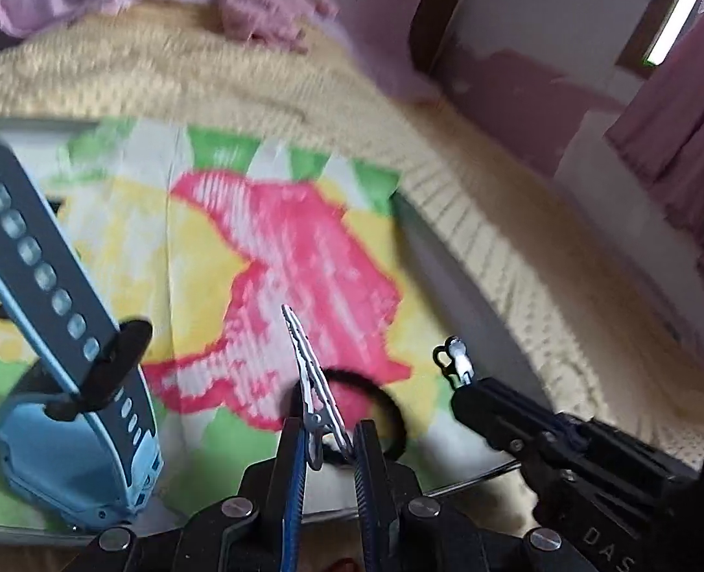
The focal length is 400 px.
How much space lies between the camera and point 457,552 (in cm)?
6.0

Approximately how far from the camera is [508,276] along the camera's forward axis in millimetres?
378

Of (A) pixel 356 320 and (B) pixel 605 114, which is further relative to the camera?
(B) pixel 605 114

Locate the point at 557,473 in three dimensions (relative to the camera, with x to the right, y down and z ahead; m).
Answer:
(0.070, 0.060, 0.110)

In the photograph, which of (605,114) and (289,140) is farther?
(605,114)

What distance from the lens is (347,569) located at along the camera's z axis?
11.5 cm

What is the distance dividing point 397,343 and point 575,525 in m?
0.145

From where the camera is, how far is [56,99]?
0.819 feet

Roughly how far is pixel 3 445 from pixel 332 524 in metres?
0.117

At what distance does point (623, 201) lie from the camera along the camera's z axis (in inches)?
35.62

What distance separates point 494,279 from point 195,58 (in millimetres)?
568

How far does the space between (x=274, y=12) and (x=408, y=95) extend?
1.930ft

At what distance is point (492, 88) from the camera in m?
1.337

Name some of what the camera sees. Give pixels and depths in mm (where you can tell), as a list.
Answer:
- silver hair clip (303, 363)
- blue watch (75, 397): 58 mm

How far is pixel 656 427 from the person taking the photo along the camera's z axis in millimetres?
426

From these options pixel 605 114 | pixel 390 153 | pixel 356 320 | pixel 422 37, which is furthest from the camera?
pixel 422 37

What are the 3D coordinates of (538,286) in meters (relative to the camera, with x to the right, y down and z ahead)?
(0.207, -0.003, 0.411)

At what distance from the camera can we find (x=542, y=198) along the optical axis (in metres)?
0.950
